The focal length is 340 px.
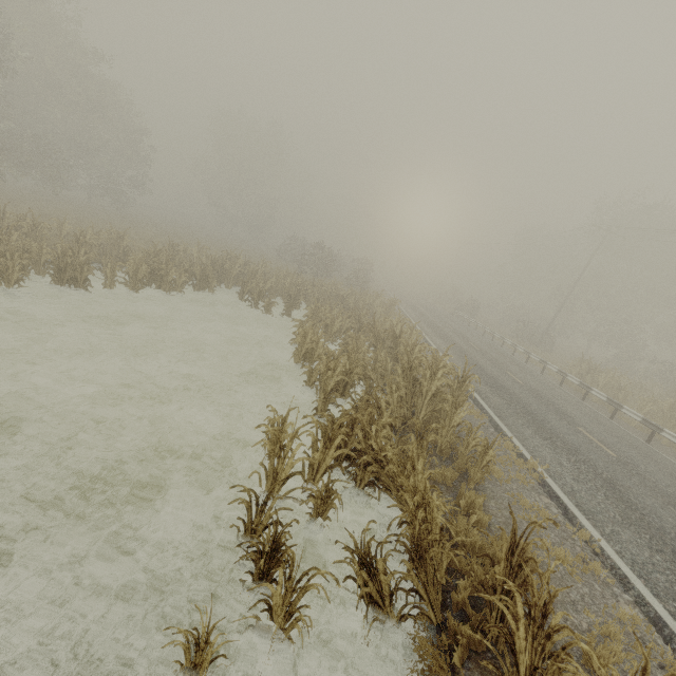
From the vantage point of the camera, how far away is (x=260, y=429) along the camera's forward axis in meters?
8.12

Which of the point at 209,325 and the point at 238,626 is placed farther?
the point at 209,325

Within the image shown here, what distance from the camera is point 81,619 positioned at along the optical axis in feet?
12.2

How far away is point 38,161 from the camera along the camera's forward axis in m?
24.8

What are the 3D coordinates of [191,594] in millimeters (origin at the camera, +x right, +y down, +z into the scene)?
(-1855, 3247, 4285)

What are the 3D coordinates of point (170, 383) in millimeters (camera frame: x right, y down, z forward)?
(-4388, 1204, 8859)

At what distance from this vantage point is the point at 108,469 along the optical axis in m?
5.71

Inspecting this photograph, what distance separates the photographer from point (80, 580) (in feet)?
13.3

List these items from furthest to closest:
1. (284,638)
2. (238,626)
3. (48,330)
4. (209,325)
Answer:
1. (209,325)
2. (48,330)
3. (238,626)
4. (284,638)

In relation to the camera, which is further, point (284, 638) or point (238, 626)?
point (238, 626)

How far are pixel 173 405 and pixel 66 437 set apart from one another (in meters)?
2.18

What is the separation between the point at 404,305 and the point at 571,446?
2452 centimetres

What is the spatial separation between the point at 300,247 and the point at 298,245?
421 mm

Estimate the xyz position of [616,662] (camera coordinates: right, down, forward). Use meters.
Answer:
(3.49, 4.08, 4.24)

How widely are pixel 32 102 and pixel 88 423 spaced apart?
3367 cm

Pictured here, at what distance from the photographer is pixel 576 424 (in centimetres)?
1248

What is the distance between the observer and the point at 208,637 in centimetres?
308

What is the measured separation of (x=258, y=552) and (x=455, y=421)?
527cm

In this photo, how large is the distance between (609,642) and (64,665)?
629cm

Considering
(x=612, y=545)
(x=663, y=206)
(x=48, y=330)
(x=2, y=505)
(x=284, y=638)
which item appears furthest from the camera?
(x=663, y=206)

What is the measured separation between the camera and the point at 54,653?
3402 millimetres
